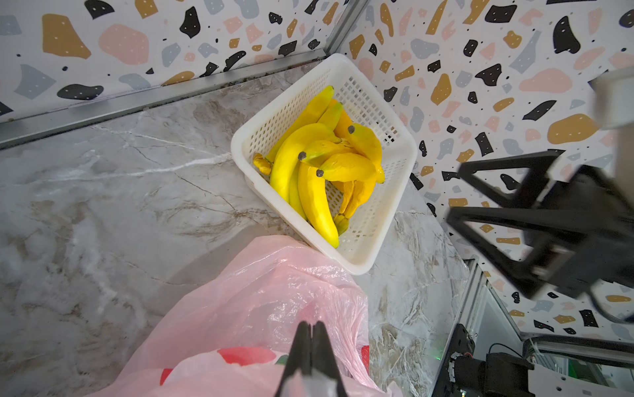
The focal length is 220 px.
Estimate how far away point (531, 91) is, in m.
0.44
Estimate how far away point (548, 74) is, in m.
0.42
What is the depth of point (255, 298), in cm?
33.7
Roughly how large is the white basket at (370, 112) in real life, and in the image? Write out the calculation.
True span: about 26.4 cm
Edges: (277, 96), (389, 226)
Span in pixels = sqrt((389 - 277)^2 + (226 - 96)^2) = 172 px
